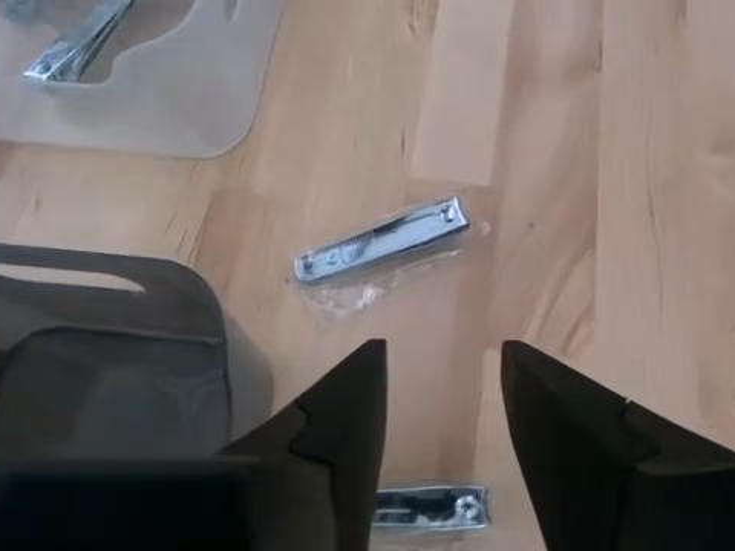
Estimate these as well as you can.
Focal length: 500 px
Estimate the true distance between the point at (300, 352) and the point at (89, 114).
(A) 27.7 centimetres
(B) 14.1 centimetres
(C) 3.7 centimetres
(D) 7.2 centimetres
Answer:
B
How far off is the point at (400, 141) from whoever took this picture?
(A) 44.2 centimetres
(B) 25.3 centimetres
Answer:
B
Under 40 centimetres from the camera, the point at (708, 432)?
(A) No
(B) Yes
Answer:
B
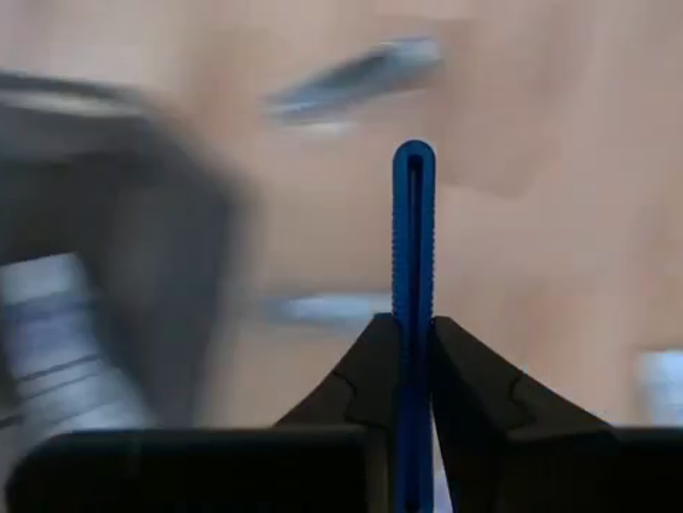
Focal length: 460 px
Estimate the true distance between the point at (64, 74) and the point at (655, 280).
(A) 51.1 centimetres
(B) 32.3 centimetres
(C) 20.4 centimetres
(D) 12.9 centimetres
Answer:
B
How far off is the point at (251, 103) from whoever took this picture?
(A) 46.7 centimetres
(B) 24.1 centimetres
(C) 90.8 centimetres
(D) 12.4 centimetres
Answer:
B
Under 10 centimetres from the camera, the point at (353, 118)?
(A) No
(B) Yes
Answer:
A
